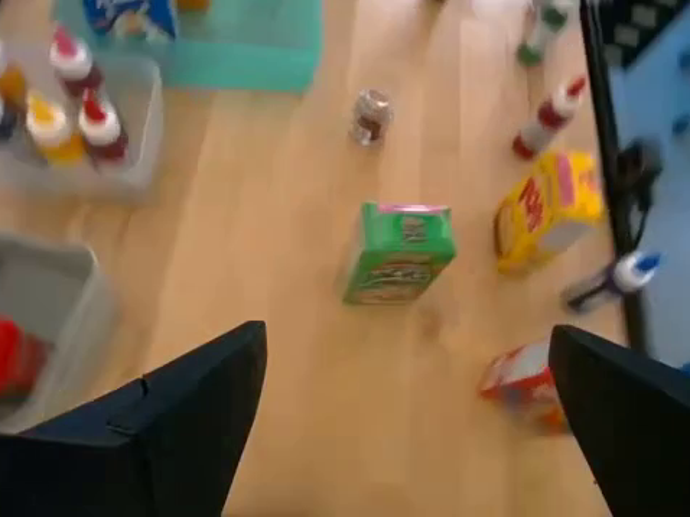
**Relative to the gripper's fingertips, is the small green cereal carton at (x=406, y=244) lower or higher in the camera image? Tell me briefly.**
In the camera image, the small green cereal carton at (x=406, y=244) appears higher than the gripper's fingertips.

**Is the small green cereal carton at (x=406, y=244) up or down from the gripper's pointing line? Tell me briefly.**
Go down.

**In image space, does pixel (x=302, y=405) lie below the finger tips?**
Yes.

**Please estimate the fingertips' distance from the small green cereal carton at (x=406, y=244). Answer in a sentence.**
From the end effector fingertips to the small green cereal carton it is 24.0 cm.

